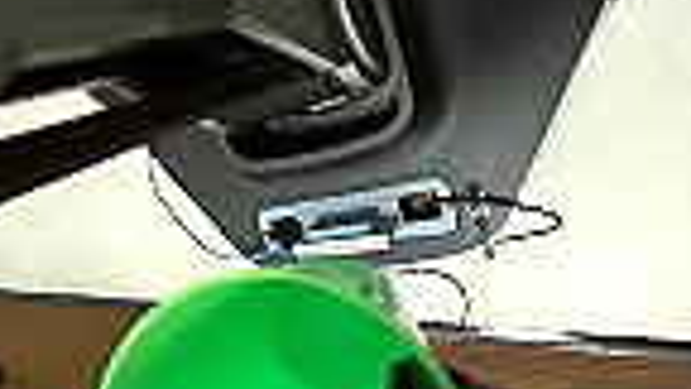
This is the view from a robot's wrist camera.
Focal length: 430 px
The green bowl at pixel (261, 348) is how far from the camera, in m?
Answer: About 0.178 meters.
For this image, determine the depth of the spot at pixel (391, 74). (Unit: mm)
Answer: About 348 millimeters.
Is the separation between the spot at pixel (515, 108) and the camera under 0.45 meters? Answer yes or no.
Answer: Yes.
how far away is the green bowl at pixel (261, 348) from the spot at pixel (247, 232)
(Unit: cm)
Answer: About 34.8 centimeters.
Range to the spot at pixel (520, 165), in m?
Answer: About 0.356 meters.
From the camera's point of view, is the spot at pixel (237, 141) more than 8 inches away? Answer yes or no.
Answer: Yes.
